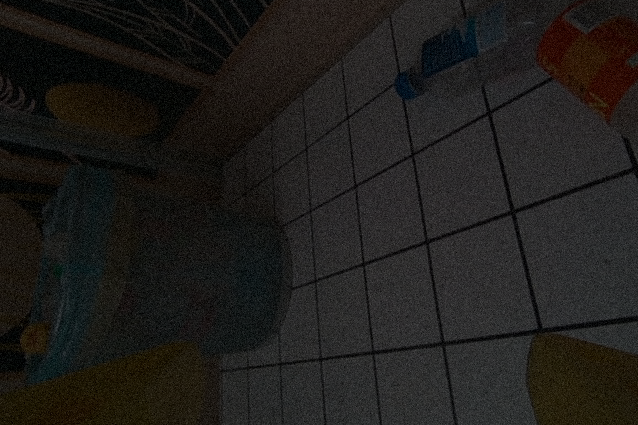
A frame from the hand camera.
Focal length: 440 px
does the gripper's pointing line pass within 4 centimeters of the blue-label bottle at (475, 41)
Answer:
No.
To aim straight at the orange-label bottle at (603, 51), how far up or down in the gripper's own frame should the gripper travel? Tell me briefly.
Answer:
Approximately 3.4 centimeters up.
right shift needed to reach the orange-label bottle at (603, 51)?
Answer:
Yes.
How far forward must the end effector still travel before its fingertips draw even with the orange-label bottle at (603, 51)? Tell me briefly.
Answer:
Around 22.5 centimeters forward.
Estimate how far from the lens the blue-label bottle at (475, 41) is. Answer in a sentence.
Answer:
I'd estimate 36.7 centimeters.
